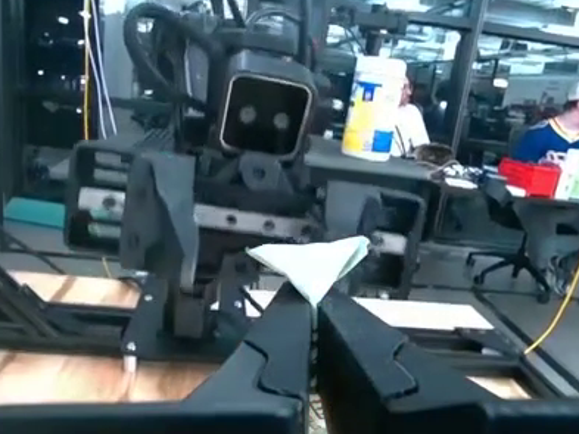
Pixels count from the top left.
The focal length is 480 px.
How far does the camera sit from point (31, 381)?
about 0.415 m
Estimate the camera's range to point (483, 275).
about 3.275 m
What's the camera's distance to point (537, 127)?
about 2.630 m
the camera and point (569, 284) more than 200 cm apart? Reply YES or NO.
YES
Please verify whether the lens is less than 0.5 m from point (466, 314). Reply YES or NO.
NO
